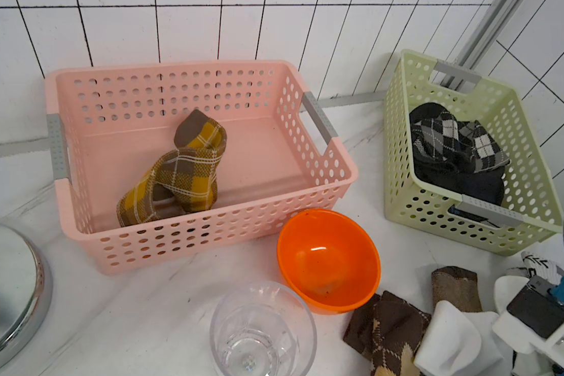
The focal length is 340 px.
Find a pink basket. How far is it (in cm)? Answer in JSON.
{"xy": [115, 110], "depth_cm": 42.1}
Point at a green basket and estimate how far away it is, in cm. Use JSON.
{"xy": [528, 220], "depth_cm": 40.4}
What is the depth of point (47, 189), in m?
0.375
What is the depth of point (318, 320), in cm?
36.9
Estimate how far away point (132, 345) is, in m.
0.316
